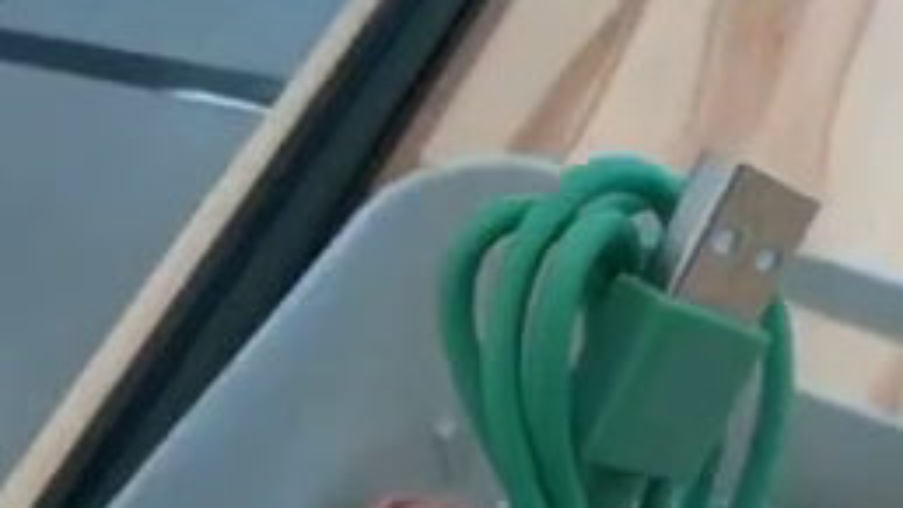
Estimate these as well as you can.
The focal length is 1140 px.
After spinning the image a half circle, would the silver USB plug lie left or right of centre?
Left

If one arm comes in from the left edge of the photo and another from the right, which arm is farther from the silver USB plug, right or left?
Left

